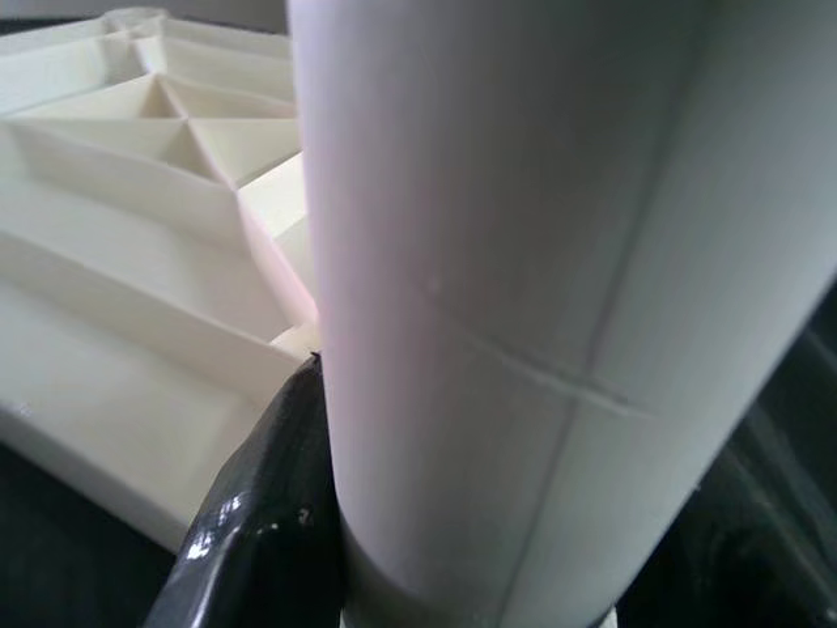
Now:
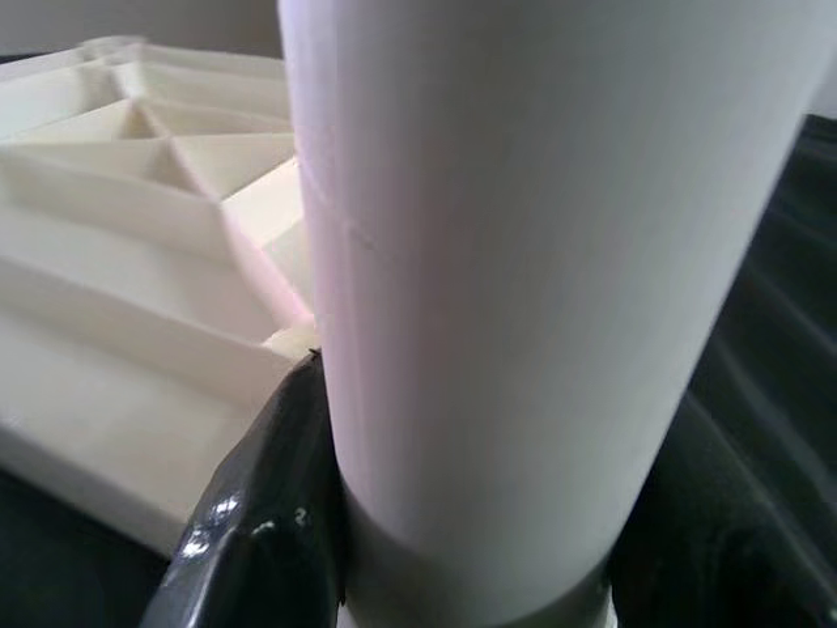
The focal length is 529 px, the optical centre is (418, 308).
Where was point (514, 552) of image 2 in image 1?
out of view
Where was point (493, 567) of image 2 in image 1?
out of view
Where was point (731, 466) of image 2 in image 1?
on the gripper
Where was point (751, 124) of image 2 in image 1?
out of view
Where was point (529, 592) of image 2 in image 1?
out of view
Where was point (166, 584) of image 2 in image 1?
on the gripper
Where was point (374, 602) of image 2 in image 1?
out of view
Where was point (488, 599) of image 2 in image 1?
out of view
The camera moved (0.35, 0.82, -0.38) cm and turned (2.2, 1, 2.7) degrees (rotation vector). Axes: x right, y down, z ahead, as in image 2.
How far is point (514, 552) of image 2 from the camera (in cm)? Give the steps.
Same point in image 1: out of view, so can't triangulate
Depth by eye ~ 5.6 cm
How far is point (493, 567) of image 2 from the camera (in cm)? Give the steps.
Same point in image 1: out of view, so can't triangulate
Depth by eye ~ 5.7 cm
